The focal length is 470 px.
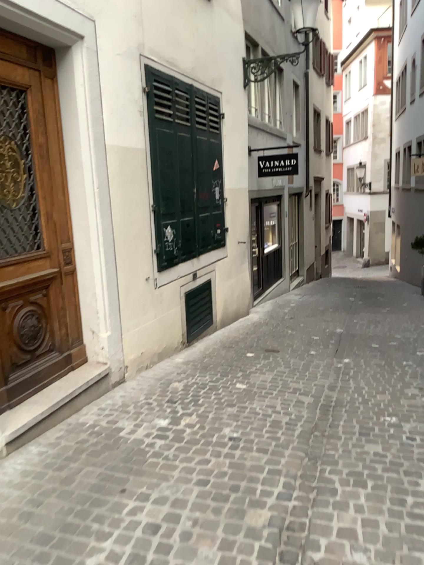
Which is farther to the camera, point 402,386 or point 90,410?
point 402,386

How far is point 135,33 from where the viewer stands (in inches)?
167

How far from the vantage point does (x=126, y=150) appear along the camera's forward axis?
414 cm

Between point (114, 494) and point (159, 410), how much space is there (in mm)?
1120

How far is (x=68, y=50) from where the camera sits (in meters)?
3.56

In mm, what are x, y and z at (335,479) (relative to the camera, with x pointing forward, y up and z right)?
(2662, -1120, 694)

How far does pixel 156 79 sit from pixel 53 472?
3.65 metres

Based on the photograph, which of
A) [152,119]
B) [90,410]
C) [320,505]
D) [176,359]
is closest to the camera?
[320,505]

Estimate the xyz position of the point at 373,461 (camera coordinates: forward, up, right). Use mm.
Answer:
(2848, -1092, 969)

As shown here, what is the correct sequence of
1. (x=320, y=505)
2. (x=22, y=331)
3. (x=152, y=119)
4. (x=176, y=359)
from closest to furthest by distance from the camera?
1. (x=320, y=505)
2. (x=22, y=331)
3. (x=152, y=119)
4. (x=176, y=359)

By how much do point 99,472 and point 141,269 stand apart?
83.9 inches

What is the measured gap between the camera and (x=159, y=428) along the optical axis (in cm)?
334

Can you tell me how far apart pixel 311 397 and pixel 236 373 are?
872mm

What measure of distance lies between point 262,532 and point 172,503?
51cm

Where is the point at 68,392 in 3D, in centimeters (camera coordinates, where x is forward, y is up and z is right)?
(353, -84, -108)

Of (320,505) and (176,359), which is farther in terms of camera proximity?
(176,359)

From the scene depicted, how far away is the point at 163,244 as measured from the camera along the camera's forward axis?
4863mm

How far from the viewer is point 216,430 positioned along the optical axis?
3314 millimetres

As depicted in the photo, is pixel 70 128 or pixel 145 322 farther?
pixel 145 322

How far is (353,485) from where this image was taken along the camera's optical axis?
2.59 meters

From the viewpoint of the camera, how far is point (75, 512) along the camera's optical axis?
2.39 m

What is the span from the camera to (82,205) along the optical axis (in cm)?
378

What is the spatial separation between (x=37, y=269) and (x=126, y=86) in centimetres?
181
